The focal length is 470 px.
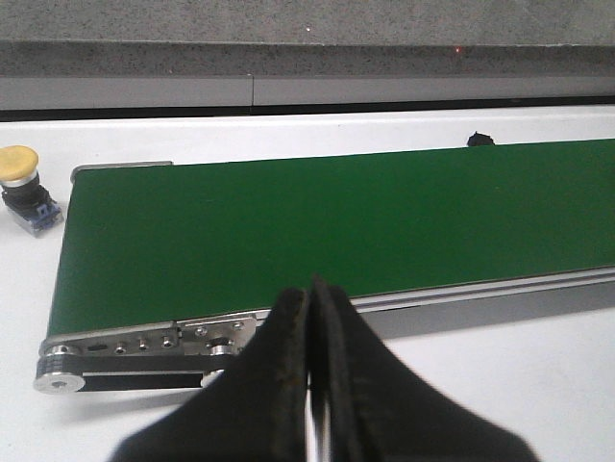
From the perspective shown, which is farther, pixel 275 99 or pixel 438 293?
pixel 275 99

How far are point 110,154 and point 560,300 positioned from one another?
0.464 m

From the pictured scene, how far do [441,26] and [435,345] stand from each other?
0.380m

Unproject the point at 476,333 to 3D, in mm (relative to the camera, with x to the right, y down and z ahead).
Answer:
(141, 104, 398)

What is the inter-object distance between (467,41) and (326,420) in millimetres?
556

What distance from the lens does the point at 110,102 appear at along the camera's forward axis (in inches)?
20.95

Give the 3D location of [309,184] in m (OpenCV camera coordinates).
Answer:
(0.001, -0.022, 0.404)

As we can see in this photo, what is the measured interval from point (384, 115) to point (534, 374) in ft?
1.132

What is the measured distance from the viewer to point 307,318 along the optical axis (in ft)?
0.328

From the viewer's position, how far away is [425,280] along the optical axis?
0.347m

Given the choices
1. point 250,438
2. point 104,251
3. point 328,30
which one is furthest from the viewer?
point 328,30

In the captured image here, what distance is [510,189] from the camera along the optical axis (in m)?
0.422

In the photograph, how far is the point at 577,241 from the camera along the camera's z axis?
38.6 cm

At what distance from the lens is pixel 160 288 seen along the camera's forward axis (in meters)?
0.320

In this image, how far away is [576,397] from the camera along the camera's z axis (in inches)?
14.45

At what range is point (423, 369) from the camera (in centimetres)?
37.1

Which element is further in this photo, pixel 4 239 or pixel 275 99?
pixel 275 99

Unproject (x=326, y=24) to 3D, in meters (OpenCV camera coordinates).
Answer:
(0.021, -0.212, 0.544)

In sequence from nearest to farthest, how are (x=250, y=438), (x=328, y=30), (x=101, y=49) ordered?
(x=250, y=438)
(x=101, y=49)
(x=328, y=30)

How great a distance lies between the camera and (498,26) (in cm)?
58.4

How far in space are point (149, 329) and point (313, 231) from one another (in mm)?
139

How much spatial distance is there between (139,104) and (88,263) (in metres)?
0.269
